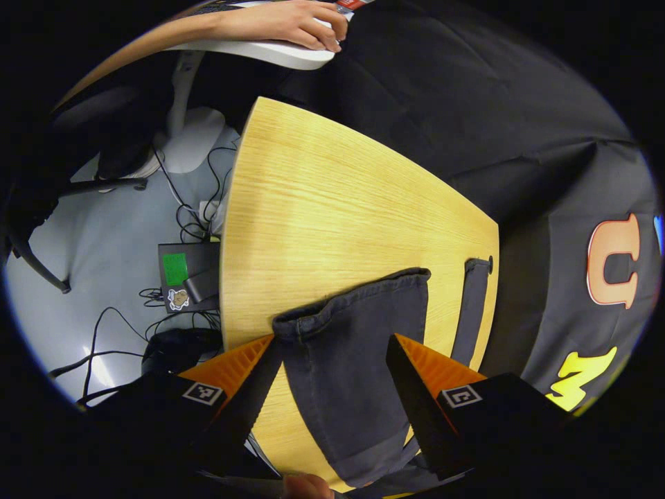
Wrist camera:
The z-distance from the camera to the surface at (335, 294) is 0.18 metres.
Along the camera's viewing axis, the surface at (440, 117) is 0.52 metres out.
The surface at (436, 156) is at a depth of 0.64 metres.
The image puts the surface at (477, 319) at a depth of 0.43 metres.
